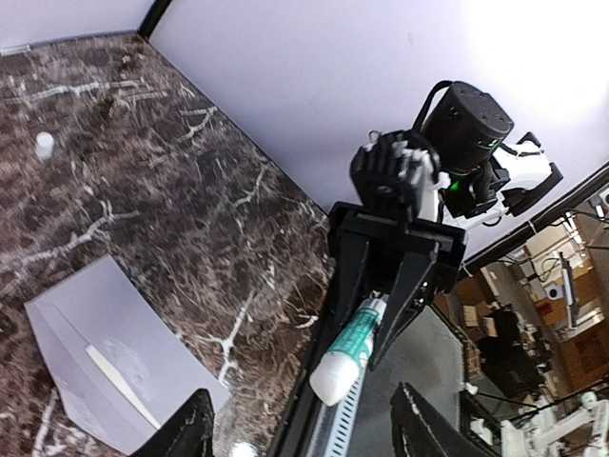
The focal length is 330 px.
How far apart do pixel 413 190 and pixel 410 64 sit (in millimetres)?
555

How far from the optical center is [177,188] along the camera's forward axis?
1.552ft

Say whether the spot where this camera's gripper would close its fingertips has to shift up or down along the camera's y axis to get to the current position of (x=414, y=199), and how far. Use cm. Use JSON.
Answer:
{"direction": "up", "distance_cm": 7.0}

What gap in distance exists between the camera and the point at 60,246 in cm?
29.9

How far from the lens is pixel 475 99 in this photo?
211mm

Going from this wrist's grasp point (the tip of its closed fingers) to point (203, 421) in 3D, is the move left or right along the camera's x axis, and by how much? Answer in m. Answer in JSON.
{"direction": "left", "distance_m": 0.028}

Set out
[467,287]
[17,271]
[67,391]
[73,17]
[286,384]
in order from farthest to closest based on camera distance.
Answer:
[467,287] → [73,17] → [286,384] → [17,271] → [67,391]

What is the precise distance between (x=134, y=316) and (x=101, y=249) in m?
0.089

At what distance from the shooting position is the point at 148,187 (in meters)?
0.435

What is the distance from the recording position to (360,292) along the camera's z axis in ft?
0.662

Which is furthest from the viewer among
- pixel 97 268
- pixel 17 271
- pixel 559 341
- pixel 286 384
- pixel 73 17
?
pixel 559 341

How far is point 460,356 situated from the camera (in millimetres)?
826

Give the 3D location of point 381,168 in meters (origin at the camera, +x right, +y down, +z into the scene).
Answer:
(0.040, -0.029, 0.149)

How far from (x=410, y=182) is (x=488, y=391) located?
348.3 cm

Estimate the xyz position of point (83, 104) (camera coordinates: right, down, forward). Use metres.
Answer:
(-0.338, -0.199, 0.416)

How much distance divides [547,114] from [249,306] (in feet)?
2.289

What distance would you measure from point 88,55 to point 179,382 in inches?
23.07

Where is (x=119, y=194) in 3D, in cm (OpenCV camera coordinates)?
(-23.7, -4.7, 39.3)

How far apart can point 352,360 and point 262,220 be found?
16.80 inches

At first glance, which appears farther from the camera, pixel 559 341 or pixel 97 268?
pixel 559 341

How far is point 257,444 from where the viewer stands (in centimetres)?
32.9

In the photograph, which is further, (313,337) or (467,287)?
(467,287)

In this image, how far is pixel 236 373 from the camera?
0.372 metres

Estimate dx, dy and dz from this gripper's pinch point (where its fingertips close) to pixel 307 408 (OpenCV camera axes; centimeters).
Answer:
(1.3, 19.5, 31.6)

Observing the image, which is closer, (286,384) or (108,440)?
(108,440)

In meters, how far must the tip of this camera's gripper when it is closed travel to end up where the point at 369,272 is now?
0.132

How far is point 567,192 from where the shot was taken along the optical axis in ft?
1.896
